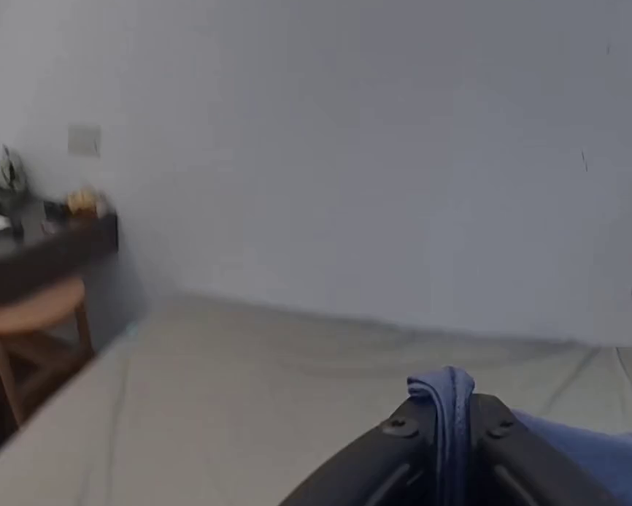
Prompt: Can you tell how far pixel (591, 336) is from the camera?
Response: 125 cm

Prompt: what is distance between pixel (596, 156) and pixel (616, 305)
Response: 56 cm

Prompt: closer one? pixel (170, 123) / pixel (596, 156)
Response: pixel (596, 156)

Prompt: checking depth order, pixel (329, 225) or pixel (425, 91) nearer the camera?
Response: pixel (425, 91)

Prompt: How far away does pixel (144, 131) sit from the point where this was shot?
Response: 140 cm

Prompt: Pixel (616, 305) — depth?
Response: 120 cm

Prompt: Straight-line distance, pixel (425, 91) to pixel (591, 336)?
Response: 106 cm

